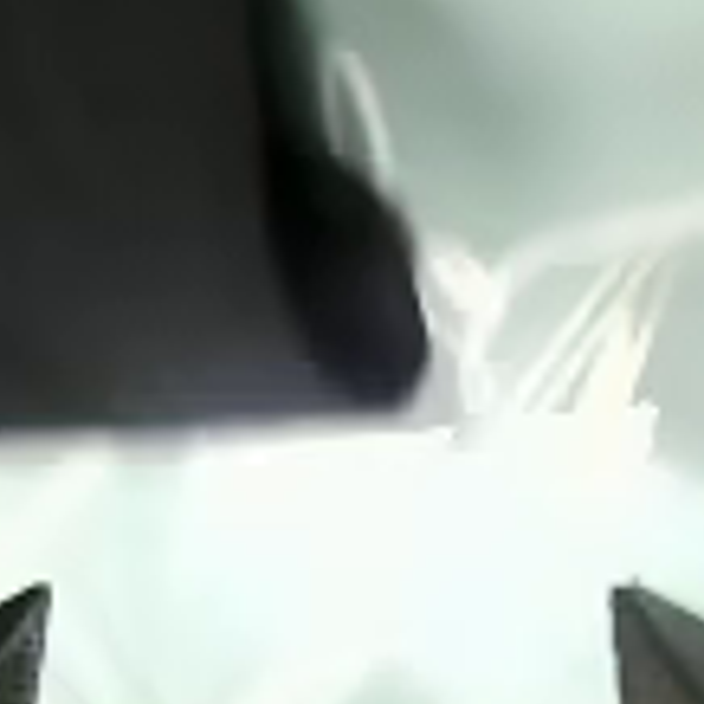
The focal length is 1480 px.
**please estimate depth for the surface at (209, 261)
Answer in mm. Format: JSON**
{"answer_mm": 206}

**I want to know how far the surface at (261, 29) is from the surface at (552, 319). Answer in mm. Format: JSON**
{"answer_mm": 50}

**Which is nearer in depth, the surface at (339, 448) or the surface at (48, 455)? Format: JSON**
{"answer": "surface at (339, 448)"}

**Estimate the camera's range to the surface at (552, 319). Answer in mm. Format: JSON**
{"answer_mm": 184}

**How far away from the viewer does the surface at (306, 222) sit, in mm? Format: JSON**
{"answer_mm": 193}

